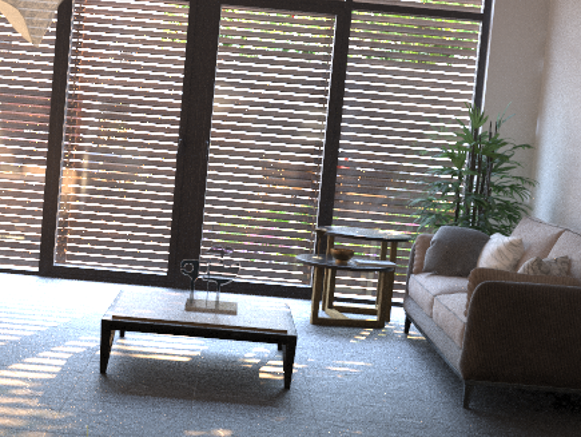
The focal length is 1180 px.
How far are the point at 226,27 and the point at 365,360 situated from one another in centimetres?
340

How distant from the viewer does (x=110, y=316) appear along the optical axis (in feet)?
20.8

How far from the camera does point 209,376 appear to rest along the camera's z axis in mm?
6451

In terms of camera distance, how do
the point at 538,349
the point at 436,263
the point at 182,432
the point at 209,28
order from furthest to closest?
the point at 209,28 > the point at 436,263 > the point at 538,349 > the point at 182,432

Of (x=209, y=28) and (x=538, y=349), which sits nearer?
(x=538, y=349)

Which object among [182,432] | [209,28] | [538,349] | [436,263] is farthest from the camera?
[209,28]

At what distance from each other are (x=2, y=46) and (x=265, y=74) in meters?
2.13

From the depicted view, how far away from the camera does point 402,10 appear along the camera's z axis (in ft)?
31.2

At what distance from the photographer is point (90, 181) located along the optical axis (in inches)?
377

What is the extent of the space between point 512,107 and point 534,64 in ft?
1.25

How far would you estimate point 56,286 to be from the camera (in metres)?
9.07

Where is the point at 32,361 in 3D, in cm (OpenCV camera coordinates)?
(-140, 78, 639)

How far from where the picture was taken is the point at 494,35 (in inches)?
372

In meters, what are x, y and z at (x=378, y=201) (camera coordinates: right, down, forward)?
(0.72, -0.14, 9.68)

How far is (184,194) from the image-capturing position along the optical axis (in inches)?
376

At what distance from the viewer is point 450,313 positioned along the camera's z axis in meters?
6.75

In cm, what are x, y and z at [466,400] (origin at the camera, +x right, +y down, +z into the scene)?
(93, 96, 627)

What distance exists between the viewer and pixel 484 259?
7.80 m

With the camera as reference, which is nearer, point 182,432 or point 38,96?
point 182,432

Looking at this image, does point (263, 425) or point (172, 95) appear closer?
point (263, 425)

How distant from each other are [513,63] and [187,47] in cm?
260

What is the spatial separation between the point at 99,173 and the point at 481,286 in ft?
14.0

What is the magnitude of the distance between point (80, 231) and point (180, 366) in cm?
326
